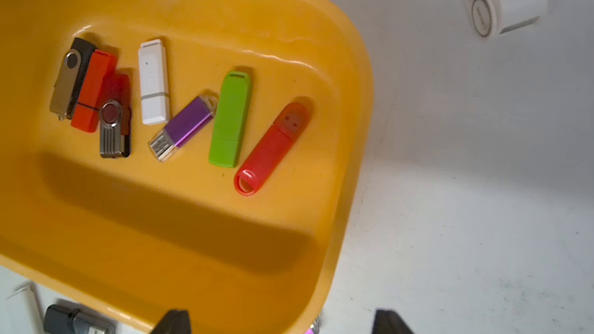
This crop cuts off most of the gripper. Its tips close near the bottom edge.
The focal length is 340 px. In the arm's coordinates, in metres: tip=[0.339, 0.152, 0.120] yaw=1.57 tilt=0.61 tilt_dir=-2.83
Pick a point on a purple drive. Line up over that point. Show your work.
Purple drive: at (196, 113)
Going straight down, the gripper lands at: (310, 250)
Gap right in the image ≈ -0.073 m
Gap up in the image ≈ 0.079 m
Image right, in the arm's axes = (cos(yaw), sin(yaw)) = (cos(1.57), sin(1.57)) = (0.001, 1.000)
Image up, in the arm's axes = (-sin(yaw), cos(yaw)) = (-1.000, 0.001)
Move = gap right * image right + gap up * image up = -0.073 * (0.001, 1.000) + 0.079 * (-1.000, 0.001) = (-0.079, -0.073) m
Goal = tip + move = (0.339, 0.152) + (-0.079, -0.073) = (0.260, 0.079) m
Distance to move = sqrt((-0.079)^2 + (-0.073)^2) = 0.108 m
Lined up already (within 0.02 m)? 0.108 >= 0.02, so no
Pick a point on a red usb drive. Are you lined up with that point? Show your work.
Red usb drive: at (279, 138)
Going straight down, the gripper lands at: (310, 250)
Gap right in the image ≈ -0.018 m
Gap up in the image ≈ 0.063 m
Image right, in the arm's axes = (cos(yaw), sin(yaw)) = (cos(1.57), sin(1.57)) = (0.001, 1.000)
Image up, in the arm's axes = (-sin(yaw), cos(yaw)) = (-1.000, 0.001)
Move = gap right * image right + gap up * image up = -0.018 * (0.001, 1.000) + 0.063 * (-1.000, 0.001) = (-0.063, -0.018) m
Goal = tip + move = (0.339, 0.152) + (-0.063, -0.018) = (0.276, 0.134) m
Distance to move = sqrt((-0.063)^2 + (-0.018)^2) = 0.066 m
Lined up (within 0.02 m)? 0.066 >= 0.02, so no
